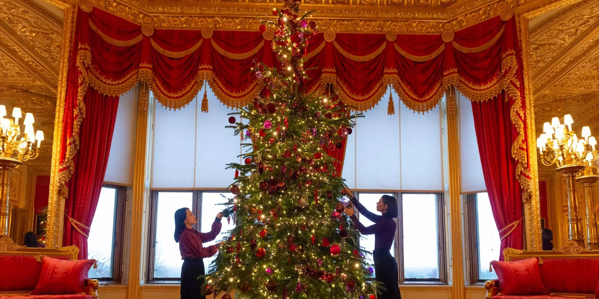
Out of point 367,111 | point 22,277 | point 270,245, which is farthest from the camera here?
point 367,111

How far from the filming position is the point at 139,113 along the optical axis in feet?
21.8

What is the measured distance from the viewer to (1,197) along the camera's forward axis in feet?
17.4

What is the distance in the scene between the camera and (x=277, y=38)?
4.42 meters

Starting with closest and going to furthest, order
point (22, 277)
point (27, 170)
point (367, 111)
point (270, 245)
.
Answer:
point (270, 245)
point (22, 277)
point (27, 170)
point (367, 111)

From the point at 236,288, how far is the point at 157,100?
3.70 m

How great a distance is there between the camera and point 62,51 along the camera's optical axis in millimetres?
5824

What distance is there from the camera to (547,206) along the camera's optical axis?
638 cm

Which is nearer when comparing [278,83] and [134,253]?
[278,83]

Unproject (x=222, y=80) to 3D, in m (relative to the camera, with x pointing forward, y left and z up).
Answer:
(6.36, 0.97, 0.87)

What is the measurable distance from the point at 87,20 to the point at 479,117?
193 inches

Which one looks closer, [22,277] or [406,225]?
[22,277]

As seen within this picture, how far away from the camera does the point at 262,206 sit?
407 centimetres

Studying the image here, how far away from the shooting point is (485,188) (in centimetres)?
648

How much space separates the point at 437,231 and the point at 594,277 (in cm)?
215

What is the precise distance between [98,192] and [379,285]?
3.47 metres

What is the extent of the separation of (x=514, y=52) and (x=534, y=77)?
0.64 metres

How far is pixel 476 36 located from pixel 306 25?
9.66 ft

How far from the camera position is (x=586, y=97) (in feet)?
22.4

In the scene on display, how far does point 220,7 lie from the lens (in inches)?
256

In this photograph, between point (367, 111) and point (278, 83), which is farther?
point (367, 111)

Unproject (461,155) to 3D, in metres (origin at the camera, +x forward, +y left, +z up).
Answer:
(6.70, -2.15, -0.08)

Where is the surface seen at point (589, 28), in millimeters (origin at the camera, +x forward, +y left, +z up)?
(6250, -3600, 1505)
